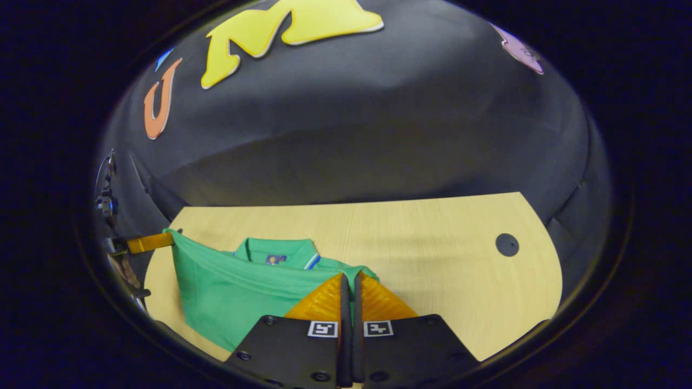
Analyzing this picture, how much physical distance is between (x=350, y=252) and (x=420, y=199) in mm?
191

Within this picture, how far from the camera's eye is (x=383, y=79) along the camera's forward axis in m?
0.18

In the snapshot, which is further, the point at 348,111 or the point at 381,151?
the point at 381,151

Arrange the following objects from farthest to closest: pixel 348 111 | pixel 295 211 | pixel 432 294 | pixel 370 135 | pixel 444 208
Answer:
pixel 295 211, pixel 444 208, pixel 370 135, pixel 348 111, pixel 432 294

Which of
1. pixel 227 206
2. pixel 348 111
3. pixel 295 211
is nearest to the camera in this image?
pixel 348 111

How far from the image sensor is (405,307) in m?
0.08

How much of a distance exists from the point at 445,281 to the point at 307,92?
0.35 m

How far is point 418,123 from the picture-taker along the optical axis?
0.22 meters

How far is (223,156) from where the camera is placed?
286 mm

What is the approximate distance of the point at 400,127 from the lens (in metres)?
0.23

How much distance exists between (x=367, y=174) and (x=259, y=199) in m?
0.26

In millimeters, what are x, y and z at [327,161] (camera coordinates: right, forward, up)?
(-32, 288, 71)

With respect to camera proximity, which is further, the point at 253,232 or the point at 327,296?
the point at 253,232

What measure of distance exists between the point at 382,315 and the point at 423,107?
26.9 cm

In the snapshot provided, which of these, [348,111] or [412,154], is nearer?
[348,111]

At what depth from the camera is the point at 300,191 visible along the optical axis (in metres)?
0.34

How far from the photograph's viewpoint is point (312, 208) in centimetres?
35.7

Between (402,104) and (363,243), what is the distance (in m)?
0.24

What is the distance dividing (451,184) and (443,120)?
15.0cm

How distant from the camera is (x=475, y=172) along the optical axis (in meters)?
0.27

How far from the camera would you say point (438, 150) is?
0.818 feet

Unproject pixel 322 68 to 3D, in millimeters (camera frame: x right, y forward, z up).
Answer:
(-33, 171, 201)

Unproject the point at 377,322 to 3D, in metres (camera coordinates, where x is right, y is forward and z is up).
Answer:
(0.015, 0.064, -0.069)
